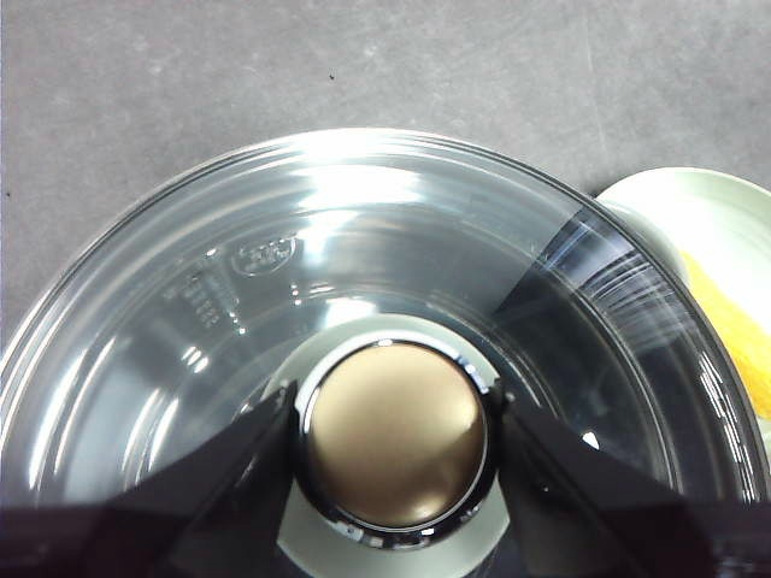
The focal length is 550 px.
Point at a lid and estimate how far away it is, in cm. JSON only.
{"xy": [293, 237], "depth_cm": 20.9}
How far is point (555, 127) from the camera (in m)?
0.418
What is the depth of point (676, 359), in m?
0.191
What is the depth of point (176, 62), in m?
0.404
